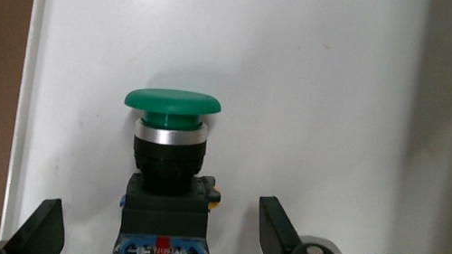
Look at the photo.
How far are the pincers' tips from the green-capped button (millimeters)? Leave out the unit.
63
